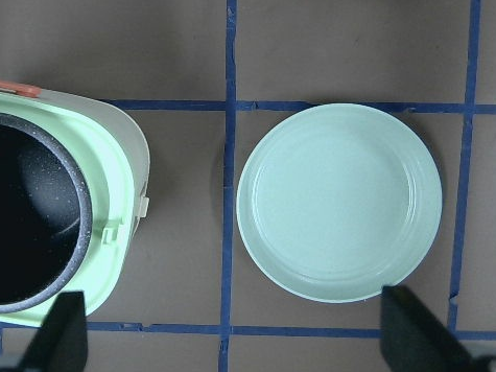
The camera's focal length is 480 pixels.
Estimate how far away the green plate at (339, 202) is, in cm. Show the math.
Real size ≈ 20.1 cm
Opposite edges: (237, 203), (441, 203)
Size in the image = 441 - 237 = 204 px
Depth = focal length * real size / size in the image = 480 * 20.1 / 204 = 47.3 cm
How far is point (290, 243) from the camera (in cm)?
49.1
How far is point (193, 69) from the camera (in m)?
0.487
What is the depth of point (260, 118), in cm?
49.1
